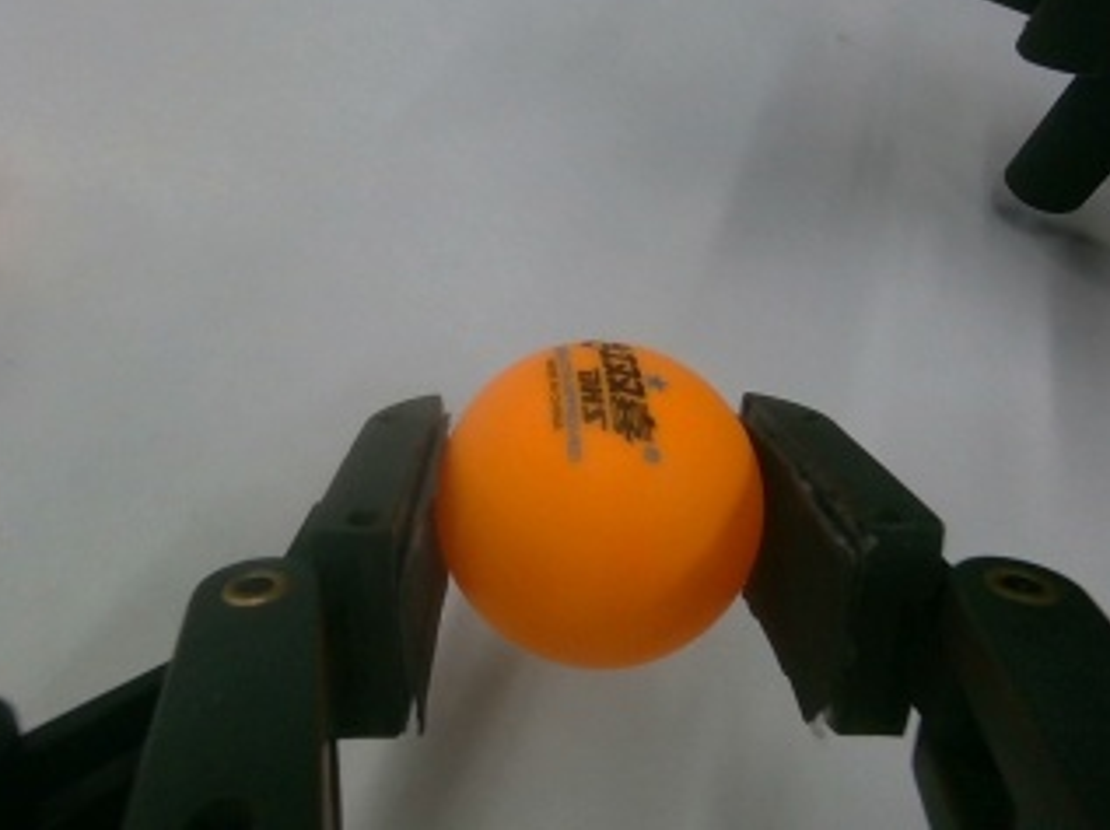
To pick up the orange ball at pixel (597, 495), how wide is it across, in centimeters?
about 3.3 cm
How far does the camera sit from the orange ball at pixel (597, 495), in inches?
about 2.7 in
